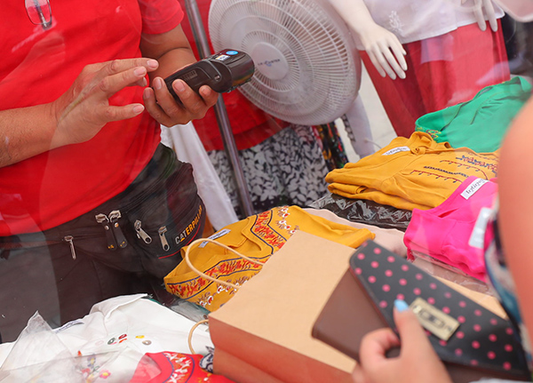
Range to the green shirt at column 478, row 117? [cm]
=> ~161.6 cm
